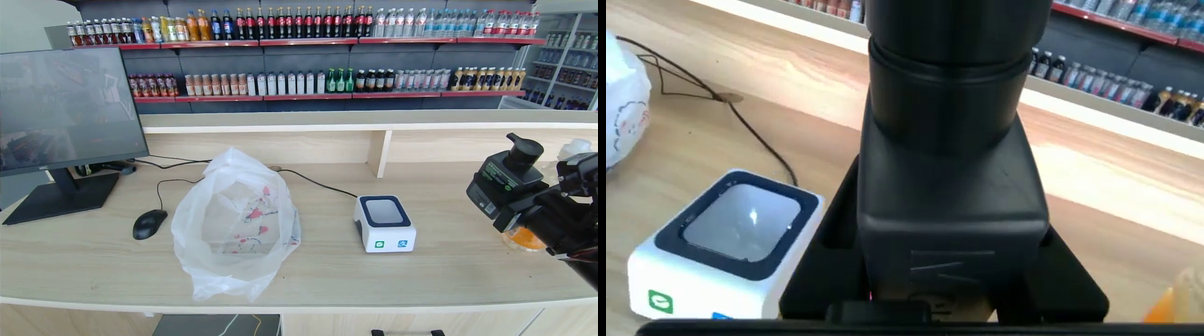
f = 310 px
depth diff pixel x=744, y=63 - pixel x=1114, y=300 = 16.2 centimetres
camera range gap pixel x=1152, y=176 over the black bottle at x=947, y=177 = 36.8 centimetres
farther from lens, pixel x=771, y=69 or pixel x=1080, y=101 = Pixel x=771, y=69
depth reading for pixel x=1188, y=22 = 143.6 centimetres
